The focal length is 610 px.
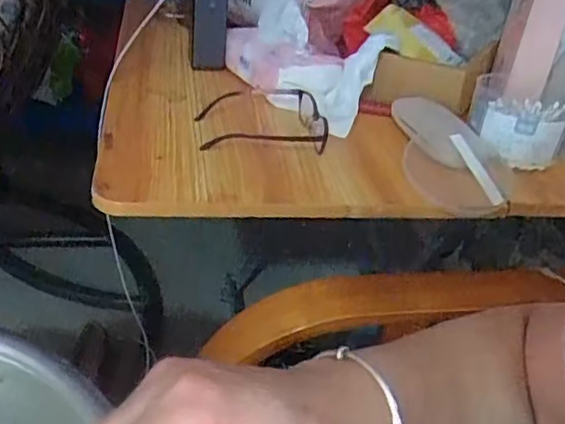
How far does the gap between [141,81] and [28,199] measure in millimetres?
1082

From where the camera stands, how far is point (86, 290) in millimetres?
1520

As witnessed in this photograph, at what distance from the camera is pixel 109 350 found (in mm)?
1338

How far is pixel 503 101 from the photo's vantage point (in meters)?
0.791

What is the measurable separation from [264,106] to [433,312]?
339mm

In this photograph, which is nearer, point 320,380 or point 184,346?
point 320,380

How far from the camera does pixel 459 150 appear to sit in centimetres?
71.2

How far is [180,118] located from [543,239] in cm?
69.3

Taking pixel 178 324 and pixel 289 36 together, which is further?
pixel 178 324

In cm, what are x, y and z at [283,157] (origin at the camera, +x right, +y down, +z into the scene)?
(0.1, -6.2, 70.2)

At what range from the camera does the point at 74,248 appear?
1.712 metres

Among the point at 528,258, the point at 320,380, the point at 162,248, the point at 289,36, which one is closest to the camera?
the point at 320,380

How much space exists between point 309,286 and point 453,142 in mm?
237

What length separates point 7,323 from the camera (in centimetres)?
147.0

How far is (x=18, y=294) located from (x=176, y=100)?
0.912m

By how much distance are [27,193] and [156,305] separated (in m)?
0.551

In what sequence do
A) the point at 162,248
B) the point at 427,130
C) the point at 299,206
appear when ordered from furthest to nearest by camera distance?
1. the point at 162,248
2. the point at 427,130
3. the point at 299,206

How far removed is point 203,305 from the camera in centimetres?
157.6

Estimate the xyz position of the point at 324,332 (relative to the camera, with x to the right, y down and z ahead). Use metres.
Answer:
(0.043, 0.126, 0.637)

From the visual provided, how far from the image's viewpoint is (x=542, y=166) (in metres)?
0.729

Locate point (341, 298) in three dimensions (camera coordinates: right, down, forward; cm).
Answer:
(6.4, 9.4, 66.5)

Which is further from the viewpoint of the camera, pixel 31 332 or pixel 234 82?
pixel 31 332

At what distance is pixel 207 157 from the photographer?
2.242 ft
